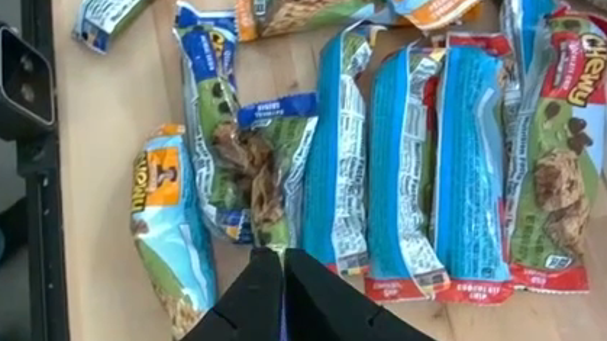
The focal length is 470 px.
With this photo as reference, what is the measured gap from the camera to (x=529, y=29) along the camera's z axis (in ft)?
0.816

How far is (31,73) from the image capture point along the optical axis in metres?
0.237

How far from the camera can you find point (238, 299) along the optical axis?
0.076 m

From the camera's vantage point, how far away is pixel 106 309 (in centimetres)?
22.6

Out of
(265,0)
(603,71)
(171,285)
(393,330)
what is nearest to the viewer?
(393,330)

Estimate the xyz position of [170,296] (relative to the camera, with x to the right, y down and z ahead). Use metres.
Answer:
(-0.060, 0.056, 0.204)

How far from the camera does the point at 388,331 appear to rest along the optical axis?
0.224ft

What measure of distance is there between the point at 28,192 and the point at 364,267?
186mm

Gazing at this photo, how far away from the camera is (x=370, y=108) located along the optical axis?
24.9 cm

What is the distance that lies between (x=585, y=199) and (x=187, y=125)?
0.624 ft

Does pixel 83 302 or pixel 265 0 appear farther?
pixel 265 0

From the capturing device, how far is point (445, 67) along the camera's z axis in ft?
0.798

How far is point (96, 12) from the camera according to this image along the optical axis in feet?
0.840

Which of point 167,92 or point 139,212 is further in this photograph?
point 167,92

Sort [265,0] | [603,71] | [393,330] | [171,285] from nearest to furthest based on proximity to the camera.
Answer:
[393,330] → [171,285] → [603,71] → [265,0]

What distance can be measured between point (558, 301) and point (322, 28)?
0.180 m

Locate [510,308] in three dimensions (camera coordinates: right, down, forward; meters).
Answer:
(0.093, 0.063, 0.225)

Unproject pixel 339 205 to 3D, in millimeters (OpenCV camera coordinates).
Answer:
(16, 16, 219)

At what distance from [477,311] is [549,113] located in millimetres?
94

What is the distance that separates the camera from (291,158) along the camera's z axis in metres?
0.215

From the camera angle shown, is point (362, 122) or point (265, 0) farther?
point (265, 0)

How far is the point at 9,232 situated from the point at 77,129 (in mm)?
1020

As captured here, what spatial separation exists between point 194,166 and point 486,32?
0.556 feet
